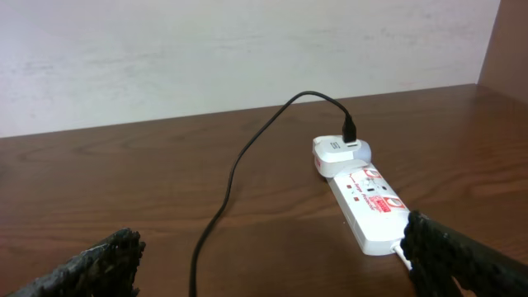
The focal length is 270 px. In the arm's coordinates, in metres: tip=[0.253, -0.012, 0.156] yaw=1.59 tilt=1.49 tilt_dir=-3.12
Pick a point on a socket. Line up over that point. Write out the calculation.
Socket: pixel (368, 198)
Going straight down, the gripper lands: below the picture
Offset right in the picture ≈ 0.110 m
Offset up in the picture ≈ 0.170 m
Picture right, in the arm's axes = (cos(yaw), sin(yaw)) = (cos(1.59), sin(1.59)) = (-0.019, 1.000)
Picture up, in the arm's axes = (-sin(yaw), cos(yaw)) = (-1.000, -0.019)
Move = offset right × picture right + offset up × picture up = 0.110 × (-0.019, 1.000) + 0.170 × (-1.000, -0.019) = (-0.172, 0.107) m
Target = tip + move = (0.253, -0.012) + (-0.172, 0.107) = (0.081, 0.095) m
Distance to move = √((-0.172)² + 0.107²) = 0.203 m
Lined up to begin with (within 0.02 m)? 0.203 ≥ 0.02, so no
